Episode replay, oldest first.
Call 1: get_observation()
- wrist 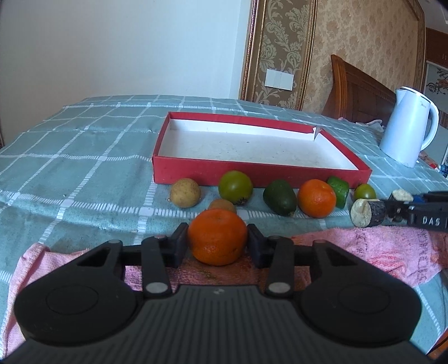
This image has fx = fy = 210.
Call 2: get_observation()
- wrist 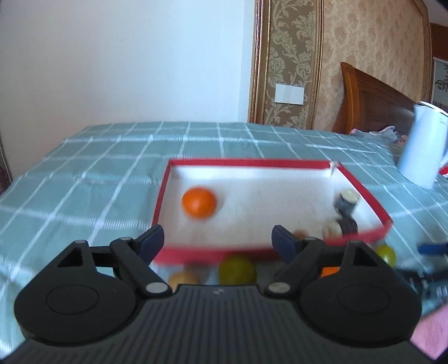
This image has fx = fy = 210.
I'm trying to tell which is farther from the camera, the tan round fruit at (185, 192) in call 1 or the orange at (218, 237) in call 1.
the tan round fruit
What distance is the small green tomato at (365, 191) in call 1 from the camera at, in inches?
8.6 inches
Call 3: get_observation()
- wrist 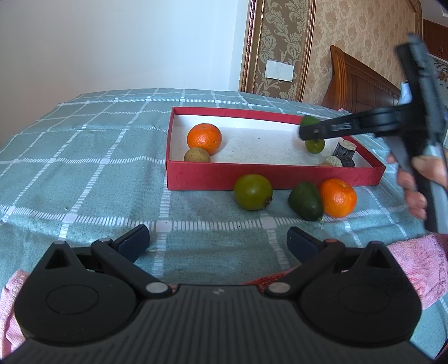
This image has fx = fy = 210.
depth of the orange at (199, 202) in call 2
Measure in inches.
9.5 inches
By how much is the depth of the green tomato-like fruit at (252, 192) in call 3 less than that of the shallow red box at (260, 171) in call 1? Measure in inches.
1.9 inches
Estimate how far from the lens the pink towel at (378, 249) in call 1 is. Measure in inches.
5.8 inches
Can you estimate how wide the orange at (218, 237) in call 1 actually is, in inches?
1.6 inches
